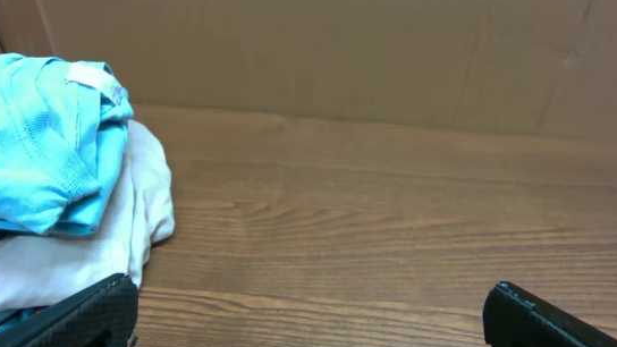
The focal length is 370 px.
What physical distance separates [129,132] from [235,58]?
235mm

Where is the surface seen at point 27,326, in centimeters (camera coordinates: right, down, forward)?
(-4.9, 2.7, 6.5)

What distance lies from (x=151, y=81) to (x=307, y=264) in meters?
0.444

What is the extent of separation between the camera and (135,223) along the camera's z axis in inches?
12.02

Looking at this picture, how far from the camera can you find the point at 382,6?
1.713 feet

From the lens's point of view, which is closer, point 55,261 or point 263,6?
point 55,261

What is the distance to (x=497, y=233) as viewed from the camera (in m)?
0.384

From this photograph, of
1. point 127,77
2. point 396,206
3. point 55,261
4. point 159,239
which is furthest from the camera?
point 127,77

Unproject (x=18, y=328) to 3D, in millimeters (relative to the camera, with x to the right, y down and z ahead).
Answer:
(-50, 27, 65)

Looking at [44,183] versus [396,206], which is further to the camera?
[396,206]

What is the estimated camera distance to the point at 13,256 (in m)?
0.247

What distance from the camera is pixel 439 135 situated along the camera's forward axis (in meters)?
0.583

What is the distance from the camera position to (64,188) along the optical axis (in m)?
0.230

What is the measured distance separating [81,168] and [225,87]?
387mm

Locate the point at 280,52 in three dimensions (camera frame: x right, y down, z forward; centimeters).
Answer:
(-4.3, -18.7, 56.8)

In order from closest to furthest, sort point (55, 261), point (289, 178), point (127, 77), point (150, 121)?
point (55, 261)
point (289, 178)
point (150, 121)
point (127, 77)

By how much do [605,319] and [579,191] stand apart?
22.1 centimetres

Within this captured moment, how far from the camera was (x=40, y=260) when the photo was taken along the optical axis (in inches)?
9.94

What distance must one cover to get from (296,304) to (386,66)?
40.7 centimetres

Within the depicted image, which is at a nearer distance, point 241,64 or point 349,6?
point 349,6

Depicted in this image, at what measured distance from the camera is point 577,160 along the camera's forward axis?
53.8 cm

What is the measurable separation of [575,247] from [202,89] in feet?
1.809

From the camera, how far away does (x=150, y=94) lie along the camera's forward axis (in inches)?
24.36
